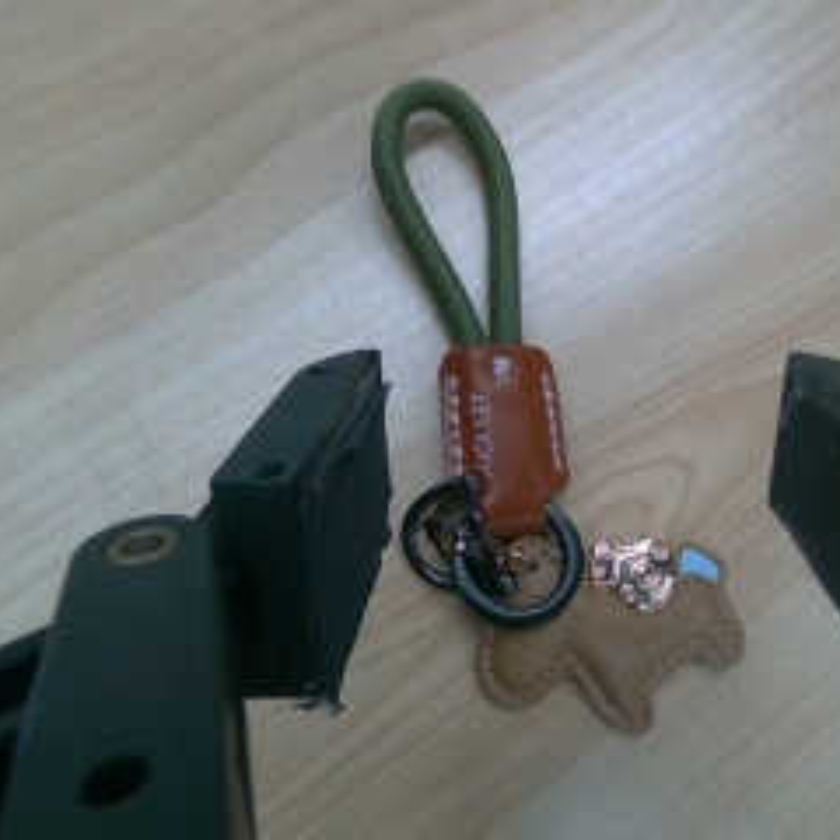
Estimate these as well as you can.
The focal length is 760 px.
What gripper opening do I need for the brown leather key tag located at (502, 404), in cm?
2.5 centimetres
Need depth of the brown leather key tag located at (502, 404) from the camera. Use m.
0.161 metres
